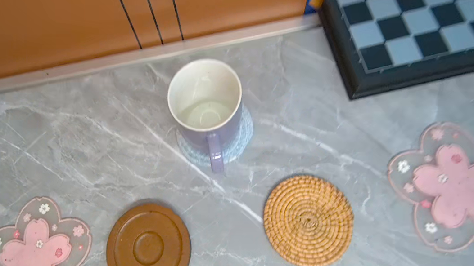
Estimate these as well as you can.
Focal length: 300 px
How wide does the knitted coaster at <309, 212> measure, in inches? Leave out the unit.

4.2

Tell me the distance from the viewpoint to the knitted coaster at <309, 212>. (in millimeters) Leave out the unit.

379

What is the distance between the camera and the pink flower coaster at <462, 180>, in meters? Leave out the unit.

0.371

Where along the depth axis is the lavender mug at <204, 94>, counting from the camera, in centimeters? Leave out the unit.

40.2

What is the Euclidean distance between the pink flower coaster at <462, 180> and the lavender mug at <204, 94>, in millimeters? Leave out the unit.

336

